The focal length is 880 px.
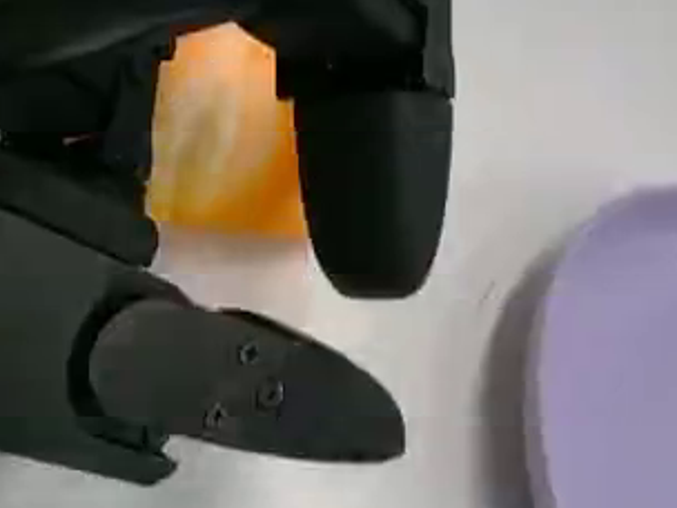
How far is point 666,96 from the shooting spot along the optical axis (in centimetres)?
35.6

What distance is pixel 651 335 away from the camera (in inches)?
10.71

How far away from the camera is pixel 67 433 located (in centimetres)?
9.4

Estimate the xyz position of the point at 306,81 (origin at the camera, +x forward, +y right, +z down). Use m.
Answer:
(0.142, -0.005, -0.028)

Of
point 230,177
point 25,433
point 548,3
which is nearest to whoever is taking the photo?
point 25,433

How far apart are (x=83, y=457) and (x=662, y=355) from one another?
0.216 meters

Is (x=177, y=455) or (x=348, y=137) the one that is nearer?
(x=348, y=137)

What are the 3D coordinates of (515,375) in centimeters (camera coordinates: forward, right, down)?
(24.8, 4.9, 3.4)

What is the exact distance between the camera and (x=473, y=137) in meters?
0.288

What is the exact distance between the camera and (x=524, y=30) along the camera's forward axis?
332 millimetres

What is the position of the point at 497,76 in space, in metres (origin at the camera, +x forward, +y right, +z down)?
(0.310, 0.056, -0.063)

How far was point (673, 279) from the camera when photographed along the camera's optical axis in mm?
285

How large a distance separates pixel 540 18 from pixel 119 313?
28.2 centimetres

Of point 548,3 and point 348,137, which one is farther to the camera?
point 548,3

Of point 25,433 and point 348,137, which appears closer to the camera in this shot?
point 25,433

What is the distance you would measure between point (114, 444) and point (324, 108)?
0.214 feet

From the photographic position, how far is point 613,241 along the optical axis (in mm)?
266

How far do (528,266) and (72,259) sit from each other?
0.197 metres

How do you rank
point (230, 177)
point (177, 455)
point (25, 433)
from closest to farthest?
point (25, 433)
point (177, 455)
point (230, 177)

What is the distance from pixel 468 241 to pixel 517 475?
70mm

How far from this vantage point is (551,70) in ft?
1.073

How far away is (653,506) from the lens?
243 mm
